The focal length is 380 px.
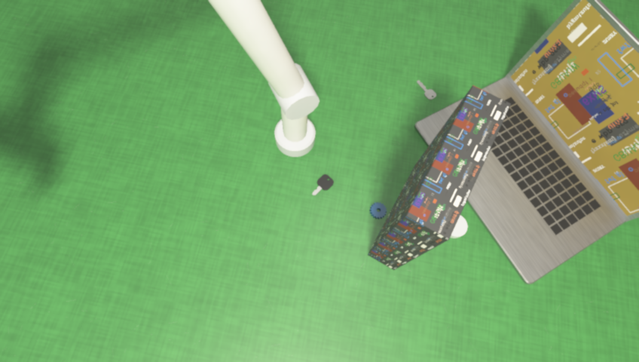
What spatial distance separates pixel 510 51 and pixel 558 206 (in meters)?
0.354

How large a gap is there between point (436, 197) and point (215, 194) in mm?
415

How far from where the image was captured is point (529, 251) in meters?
0.673

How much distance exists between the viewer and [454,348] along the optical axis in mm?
625

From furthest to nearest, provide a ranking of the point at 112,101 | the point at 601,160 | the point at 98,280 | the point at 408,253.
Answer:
the point at 112,101
the point at 601,160
the point at 98,280
the point at 408,253

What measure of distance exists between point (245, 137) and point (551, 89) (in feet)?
1.918

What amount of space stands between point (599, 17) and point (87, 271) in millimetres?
920

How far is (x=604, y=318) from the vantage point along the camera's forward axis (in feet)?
2.137

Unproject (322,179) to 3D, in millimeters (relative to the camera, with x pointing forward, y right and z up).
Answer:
(712, 5, 3)

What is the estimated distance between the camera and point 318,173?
0.719m

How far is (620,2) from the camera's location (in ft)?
2.951

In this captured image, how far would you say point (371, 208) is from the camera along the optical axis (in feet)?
2.265

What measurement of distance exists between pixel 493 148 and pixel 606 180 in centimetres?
20.3

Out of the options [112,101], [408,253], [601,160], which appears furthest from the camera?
[112,101]

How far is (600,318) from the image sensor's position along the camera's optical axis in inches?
25.63

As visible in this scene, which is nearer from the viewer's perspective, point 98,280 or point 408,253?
point 408,253

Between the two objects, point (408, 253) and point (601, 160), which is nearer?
point (408, 253)

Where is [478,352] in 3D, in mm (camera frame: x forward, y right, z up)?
(624, 258, -278)

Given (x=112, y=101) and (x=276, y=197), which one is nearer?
(x=276, y=197)

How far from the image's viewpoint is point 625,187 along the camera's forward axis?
0.676 meters

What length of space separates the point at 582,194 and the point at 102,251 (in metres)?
0.864

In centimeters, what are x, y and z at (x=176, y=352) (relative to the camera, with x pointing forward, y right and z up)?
(60.5, -22.5, -27.0)

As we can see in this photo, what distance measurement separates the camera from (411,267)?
66.7 cm
